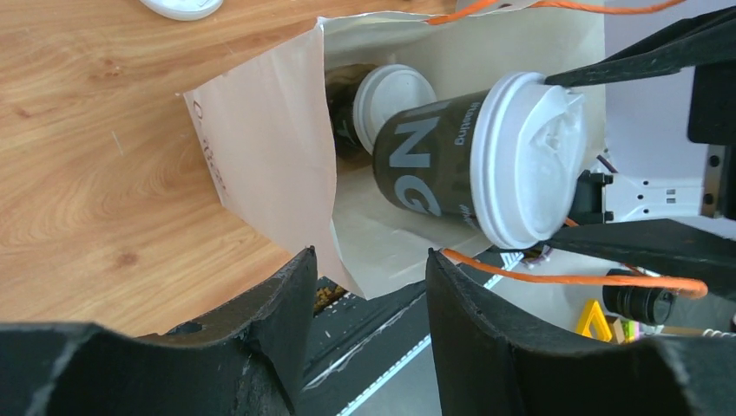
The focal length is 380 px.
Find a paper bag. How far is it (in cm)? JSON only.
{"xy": [290, 173], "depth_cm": 18.7}
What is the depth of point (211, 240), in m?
0.373
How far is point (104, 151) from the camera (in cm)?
32.9
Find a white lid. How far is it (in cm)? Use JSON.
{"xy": [529, 136], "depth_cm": 16.3}
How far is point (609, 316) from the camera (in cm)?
73.9
